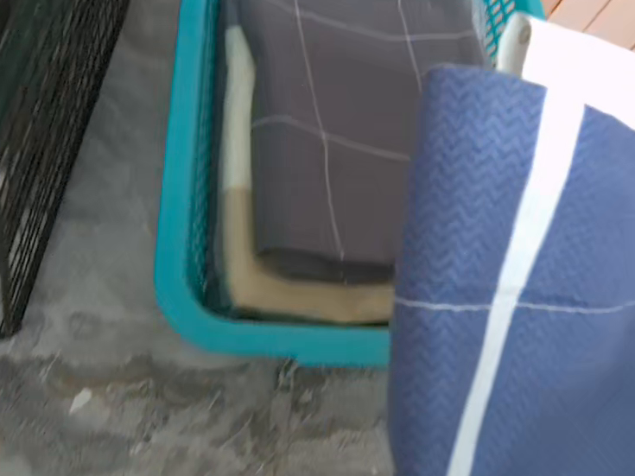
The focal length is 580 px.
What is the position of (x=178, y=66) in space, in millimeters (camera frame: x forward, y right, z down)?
(306, -68, -82)

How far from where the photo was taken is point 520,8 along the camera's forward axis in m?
0.431

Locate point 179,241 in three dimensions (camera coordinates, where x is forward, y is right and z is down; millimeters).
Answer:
(273, -58, 1)

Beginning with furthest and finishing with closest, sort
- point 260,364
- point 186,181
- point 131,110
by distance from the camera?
point 131,110 → point 260,364 → point 186,181

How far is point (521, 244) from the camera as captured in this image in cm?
8.8

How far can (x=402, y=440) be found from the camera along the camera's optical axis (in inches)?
3.46

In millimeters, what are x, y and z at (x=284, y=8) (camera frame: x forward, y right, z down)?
(378, -19, -140)

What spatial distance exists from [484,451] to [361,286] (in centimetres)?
23.7

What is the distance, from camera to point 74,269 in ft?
1.179

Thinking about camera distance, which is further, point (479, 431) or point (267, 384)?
point (267, 384)

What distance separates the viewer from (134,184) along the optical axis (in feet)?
1.278

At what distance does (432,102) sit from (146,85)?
1.206ft

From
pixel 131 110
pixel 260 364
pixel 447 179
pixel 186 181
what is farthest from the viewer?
pixel 131 110

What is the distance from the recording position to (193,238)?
290 millimetres

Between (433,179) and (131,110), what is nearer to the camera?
(433,179)

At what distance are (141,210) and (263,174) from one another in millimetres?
98

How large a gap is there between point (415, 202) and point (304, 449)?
291 millimetres

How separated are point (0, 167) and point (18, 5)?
0.052m

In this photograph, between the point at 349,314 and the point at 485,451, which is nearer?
the point at 485,451

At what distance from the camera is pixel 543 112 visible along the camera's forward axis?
8.5 cm

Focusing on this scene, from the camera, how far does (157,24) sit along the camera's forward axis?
0.441m

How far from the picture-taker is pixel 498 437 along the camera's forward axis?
94 mm

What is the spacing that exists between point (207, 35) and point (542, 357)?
29.6 centimetres
